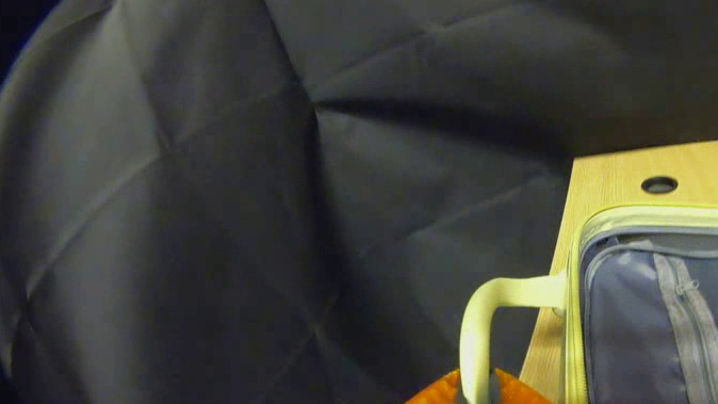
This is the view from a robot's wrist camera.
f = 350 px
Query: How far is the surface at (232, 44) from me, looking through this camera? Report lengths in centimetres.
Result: Approximately 56.7 cm
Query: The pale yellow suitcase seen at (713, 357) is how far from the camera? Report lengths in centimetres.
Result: Approximately 9.5 cm
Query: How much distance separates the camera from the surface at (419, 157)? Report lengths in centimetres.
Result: Approximately 57.6 cm
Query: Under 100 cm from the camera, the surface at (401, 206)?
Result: Yes
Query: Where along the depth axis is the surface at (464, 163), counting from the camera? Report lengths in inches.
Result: Approximately 21.3 in
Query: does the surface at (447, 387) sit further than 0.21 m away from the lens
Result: No
